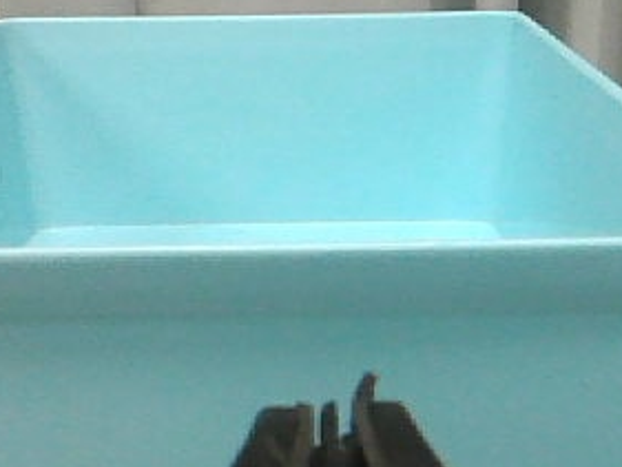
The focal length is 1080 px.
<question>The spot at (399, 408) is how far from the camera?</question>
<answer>116mm, roughly.</answer>
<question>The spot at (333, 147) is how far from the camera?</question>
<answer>506mm, roughly.</answer>
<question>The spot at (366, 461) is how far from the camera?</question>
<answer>102mm, roughly.</answer>
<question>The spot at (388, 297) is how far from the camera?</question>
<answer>202mm, roughly.</answer>
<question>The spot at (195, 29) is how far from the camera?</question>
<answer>492mm, roughly.</answer>
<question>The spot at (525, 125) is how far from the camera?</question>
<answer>443mm, roughly.</answer>
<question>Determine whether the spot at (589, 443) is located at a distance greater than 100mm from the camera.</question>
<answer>Yes</answer>
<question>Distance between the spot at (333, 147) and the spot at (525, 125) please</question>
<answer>100mm or so.</answer>
